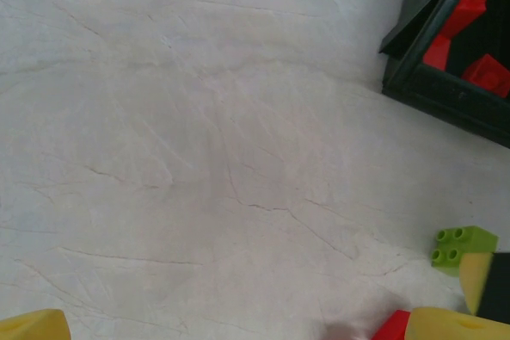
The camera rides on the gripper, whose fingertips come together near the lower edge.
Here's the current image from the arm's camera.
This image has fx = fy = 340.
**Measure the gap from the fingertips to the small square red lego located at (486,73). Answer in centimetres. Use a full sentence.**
The small square red lego located at (486,73) sits 29.6cm from the gripper's fingertips.

